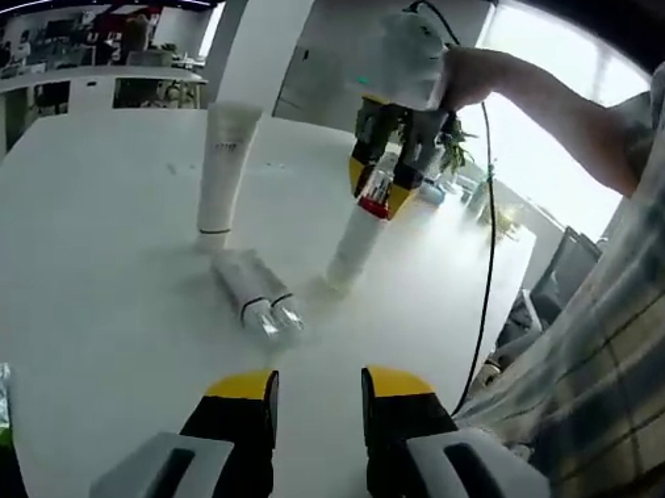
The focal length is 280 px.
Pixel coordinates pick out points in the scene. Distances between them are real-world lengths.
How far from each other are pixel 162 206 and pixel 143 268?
5.45 inches

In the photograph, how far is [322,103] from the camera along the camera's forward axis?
9.483 ft

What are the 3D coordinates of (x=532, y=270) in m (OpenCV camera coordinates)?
(1.608, 0.175, 1.798)

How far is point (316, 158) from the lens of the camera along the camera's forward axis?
0.814m

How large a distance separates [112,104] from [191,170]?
186.1 centimetres

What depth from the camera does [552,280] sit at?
866 millimetres

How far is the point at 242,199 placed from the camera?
0.465m

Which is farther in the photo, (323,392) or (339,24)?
(339,24)

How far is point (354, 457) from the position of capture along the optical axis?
191 mm

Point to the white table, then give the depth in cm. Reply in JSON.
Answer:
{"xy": [80, 305], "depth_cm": 18.8}

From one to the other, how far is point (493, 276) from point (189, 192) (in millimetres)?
696

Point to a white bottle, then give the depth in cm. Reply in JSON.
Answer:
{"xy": [359, 243], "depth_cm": 32.6}

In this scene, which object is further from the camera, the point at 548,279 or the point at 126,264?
the point at 548,279

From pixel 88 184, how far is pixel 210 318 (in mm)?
347

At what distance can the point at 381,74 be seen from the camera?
167 mm

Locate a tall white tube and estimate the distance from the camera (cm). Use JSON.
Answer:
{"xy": [224, 170], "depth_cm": 27.1}

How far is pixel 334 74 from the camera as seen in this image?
2.702 m

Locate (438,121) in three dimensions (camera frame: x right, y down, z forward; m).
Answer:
(0.095, -0.111, 0.214)

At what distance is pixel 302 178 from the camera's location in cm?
64.7

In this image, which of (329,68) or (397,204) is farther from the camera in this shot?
(329,68)
